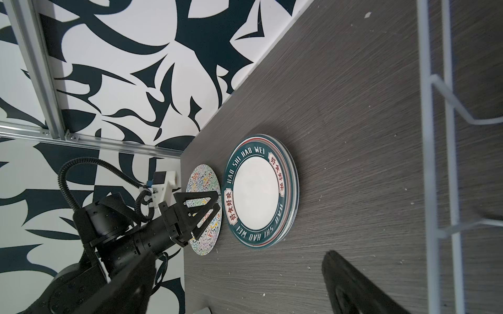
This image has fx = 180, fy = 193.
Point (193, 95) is 7.5 centimetres above the tabletop.
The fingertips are 20.1 centimetres off the tabletop.
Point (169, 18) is 19.2 centimetres above the tabletop.
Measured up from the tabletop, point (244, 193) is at 1.9 centimetres.
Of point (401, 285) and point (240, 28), point (401, 285) is lower.
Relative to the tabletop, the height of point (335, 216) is 0.0 centimetres.
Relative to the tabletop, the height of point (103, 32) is 29.5 centimetres.
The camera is 26.2 centimetres above the tabletop.
